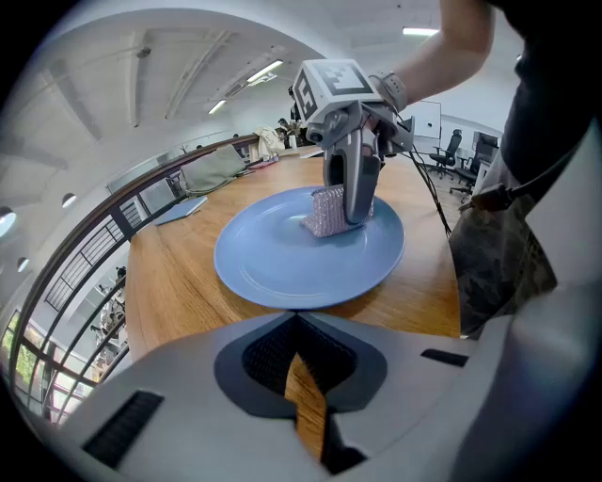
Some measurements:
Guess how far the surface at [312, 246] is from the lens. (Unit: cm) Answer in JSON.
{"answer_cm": 18.6}
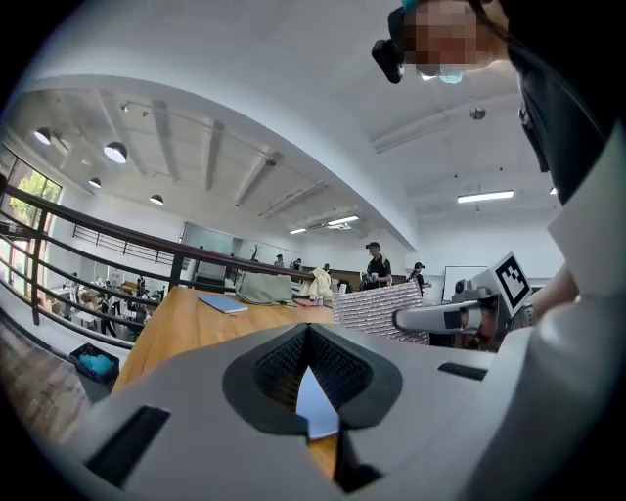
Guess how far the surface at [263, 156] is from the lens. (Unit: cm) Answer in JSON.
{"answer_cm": 275.0}
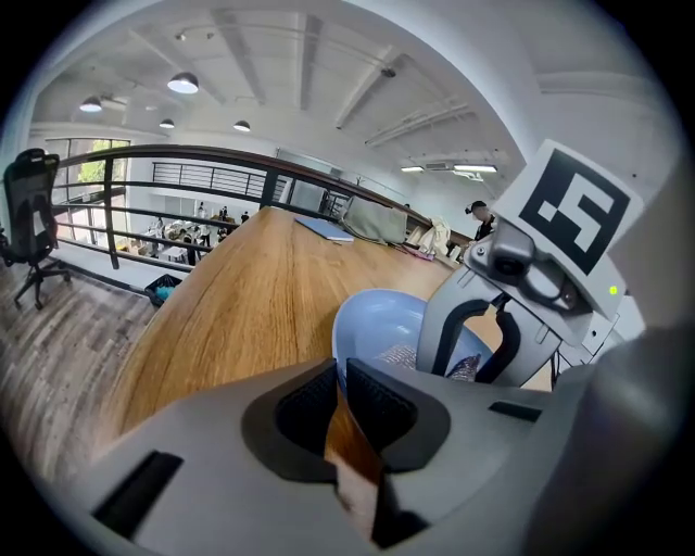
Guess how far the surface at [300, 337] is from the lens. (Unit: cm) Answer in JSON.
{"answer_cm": 15.7}
